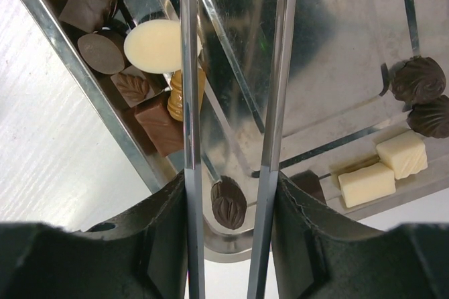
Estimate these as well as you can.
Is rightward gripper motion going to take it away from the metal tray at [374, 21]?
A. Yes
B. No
B.
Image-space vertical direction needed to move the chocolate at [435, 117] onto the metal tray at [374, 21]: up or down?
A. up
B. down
A.
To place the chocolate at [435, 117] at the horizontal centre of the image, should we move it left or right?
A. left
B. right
A.
